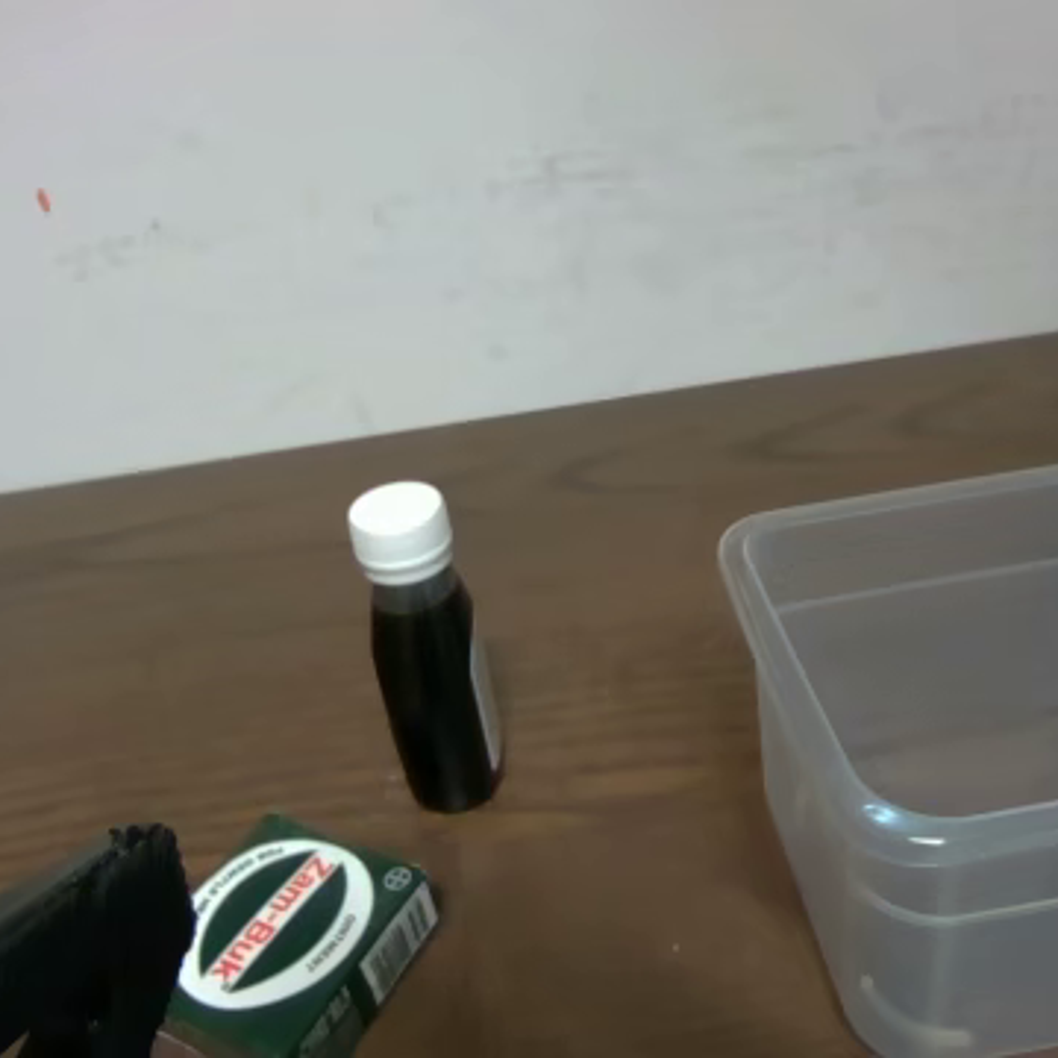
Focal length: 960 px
**Question:** 70 millimeters of clearance, enough for the white cap? Write 1 for yes and 0 for no.
**Answer:** 1

**Question:** depth of the green Zam-Buk box
**Answer:** The depth is 279 millimeters.

